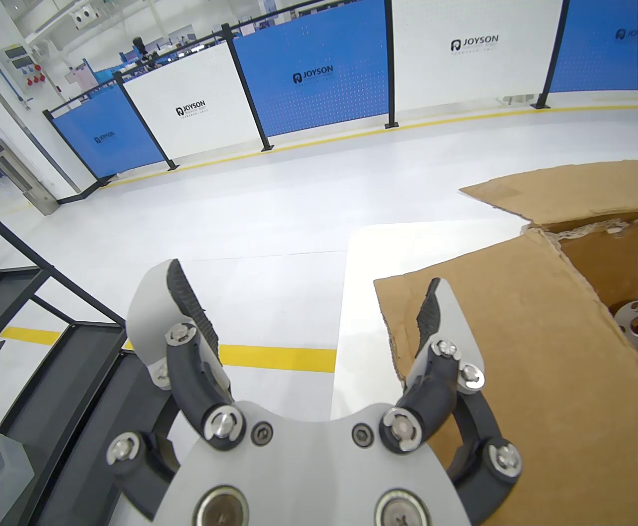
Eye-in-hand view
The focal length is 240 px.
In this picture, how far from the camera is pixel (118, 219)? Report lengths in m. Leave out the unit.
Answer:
2.38
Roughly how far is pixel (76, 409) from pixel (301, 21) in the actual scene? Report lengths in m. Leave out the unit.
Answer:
2.94
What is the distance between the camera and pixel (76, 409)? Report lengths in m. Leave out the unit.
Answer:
0.66
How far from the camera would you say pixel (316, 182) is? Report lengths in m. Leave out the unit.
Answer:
1.99
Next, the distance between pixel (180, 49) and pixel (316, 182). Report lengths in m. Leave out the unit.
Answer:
1.97
